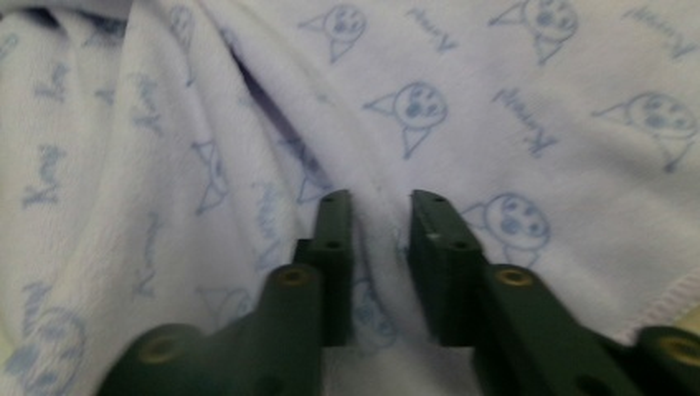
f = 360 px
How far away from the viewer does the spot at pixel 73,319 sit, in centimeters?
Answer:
Close to 11.3 centimeters.
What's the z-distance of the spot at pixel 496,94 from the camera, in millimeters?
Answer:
About 131 millimeters from the camera.
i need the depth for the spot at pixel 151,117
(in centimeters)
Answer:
16.0 centimeters.
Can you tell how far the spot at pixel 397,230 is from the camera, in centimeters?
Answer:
The depth is 11.3 centimeters.
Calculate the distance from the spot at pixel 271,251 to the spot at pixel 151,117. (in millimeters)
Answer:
approx 97 millimeters
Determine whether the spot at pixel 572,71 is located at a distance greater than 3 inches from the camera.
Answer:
Yes
